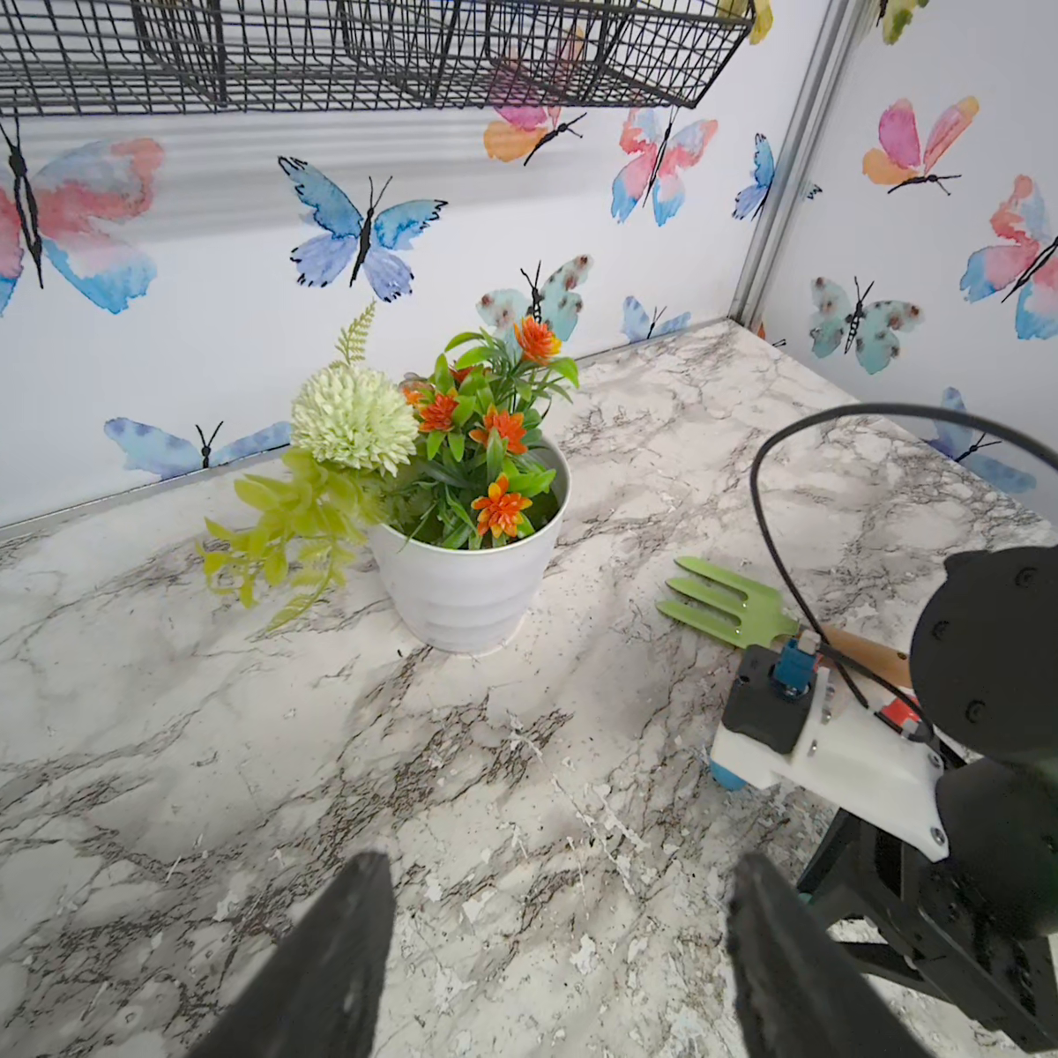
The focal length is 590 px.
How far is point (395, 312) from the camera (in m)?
0.544
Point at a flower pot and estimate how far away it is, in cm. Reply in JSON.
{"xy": [459, 592], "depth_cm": 34.3}
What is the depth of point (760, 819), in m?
0.362
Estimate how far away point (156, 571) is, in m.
0.415
